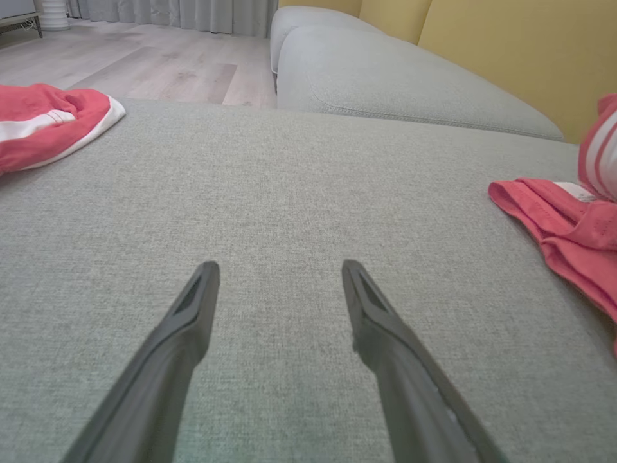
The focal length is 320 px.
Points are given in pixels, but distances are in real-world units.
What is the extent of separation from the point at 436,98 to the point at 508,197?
47.6 centimetres

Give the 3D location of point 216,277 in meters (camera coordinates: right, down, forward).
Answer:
(-0.029, 0.015, 0.097)

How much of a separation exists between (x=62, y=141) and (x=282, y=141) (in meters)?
0.18

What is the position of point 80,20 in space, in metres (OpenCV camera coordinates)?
(-2.183, -2.039, 2.820)

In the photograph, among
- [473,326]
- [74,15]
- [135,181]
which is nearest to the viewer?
[473,326]

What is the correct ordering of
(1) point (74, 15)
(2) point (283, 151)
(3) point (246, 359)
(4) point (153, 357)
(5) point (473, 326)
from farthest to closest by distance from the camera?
1. (1) point (74, 15)
2. (2) point (283, 151)
3. (5) point (473, 326)
4. (3) point (246, 359)
5. (4) point (153, 357)

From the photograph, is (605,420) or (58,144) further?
(58,144)

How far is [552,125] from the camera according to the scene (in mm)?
702

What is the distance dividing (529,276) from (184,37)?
3.33m

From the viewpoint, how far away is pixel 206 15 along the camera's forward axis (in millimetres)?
3094

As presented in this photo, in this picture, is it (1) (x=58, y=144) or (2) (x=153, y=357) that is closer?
(2) (x=153, y=357)

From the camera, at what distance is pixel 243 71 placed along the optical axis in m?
2.04

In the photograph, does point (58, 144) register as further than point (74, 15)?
No

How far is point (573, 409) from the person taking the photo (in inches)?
5.62

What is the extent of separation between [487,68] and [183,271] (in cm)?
118.4

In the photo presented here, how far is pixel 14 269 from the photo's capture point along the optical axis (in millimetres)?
140

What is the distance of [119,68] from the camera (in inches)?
68.80

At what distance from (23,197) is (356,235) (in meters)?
0.21

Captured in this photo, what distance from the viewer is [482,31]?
106.4cm

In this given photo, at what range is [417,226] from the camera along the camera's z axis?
215mm

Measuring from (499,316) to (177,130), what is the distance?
0.943 feet

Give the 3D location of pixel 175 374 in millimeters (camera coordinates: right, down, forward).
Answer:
(-30, 33, 67)

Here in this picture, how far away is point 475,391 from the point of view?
140mm
